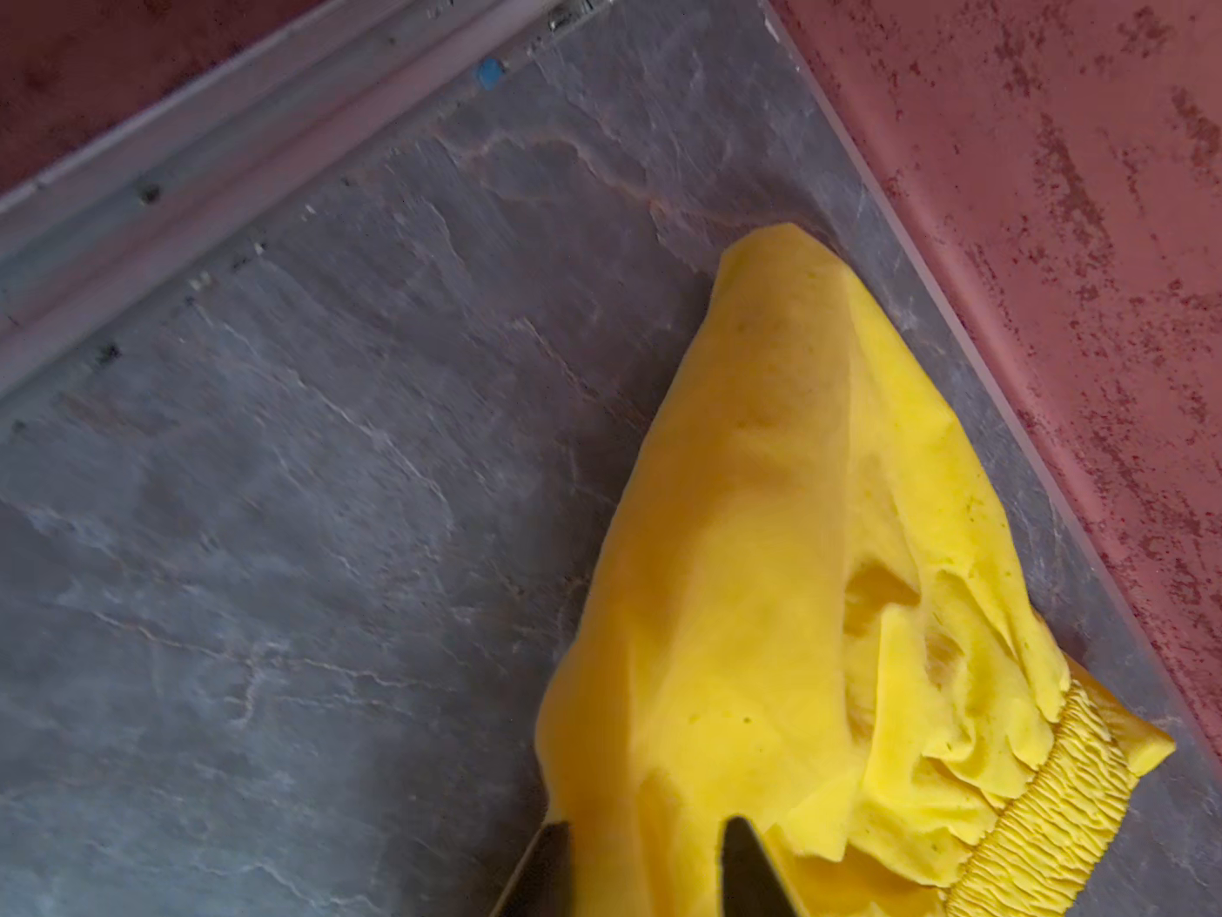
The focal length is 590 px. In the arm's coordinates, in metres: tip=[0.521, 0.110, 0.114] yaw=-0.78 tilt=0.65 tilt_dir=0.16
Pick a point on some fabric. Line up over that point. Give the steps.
Fabric: pixel (985, 759)
Going straight down, the gripper lands at: (508, 706)
Offset right in the image ≈ 0.189 m
Offset up in the image ≈ -0.034 m
Image right, in the arm's axes = (cos(yaw), sin(yaw)) = (cos(-0.78), sin(-0.78)) = (0.711, -0.703)
Image up, in the arm's axes = (-sin(yaw), cos(yaw)) = (0.703, 0.711)
Move = offset right × image right + offset up × image up = 0.189 × (0.711, -0.703) + (-0.034) × (0.703, 0.711) = (0.110, -0.157) m
Target = tip + move = (0.521, 0.110) + (0.110, -0.157) = (0.631, -0.047) m
Length of the move = √(0.110² + (-0.157)²) = 0.192 m
Lined up before moving (within 0.02 m)? 0.192 ≥ 0.02, so no
